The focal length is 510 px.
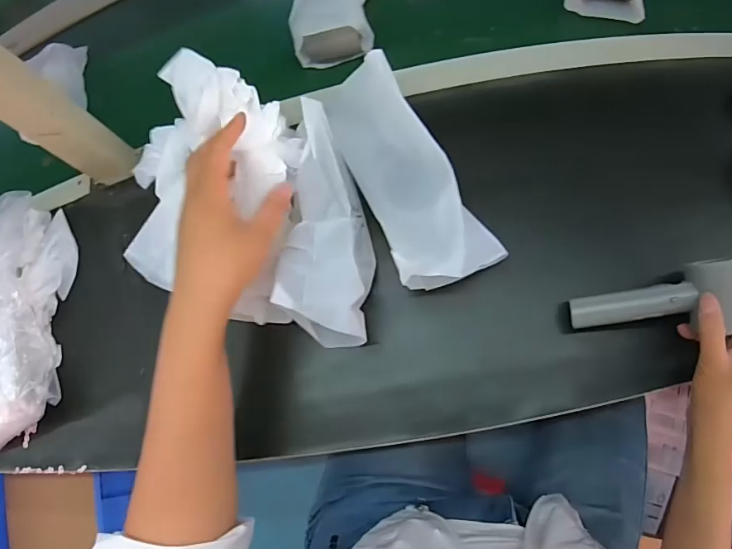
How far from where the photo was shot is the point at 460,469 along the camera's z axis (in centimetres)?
58.3

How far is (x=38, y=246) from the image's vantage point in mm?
485

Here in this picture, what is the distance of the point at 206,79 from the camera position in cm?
38.3

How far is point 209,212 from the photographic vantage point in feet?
1.176

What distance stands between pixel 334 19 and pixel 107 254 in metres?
0.333

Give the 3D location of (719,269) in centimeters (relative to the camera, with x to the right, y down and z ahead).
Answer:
(27.6, -1.1, 32.4)

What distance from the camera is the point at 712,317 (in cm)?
31.2

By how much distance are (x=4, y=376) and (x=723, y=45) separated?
82.2cm

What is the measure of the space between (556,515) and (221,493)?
0.999 feet

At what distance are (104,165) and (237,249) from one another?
8.49 inches

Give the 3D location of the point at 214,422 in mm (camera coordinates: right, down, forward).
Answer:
(-107, 106, 343)

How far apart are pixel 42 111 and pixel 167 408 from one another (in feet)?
0.929

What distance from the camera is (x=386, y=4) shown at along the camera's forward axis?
496 mm

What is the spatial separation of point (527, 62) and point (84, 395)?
0.559m

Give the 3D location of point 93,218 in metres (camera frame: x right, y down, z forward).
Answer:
(-0.295, -0.066, 0.497)

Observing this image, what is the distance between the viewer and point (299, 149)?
0.424 metres

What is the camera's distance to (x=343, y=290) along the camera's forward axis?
0.380 metres

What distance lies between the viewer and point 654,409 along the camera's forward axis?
94.9 centimetres
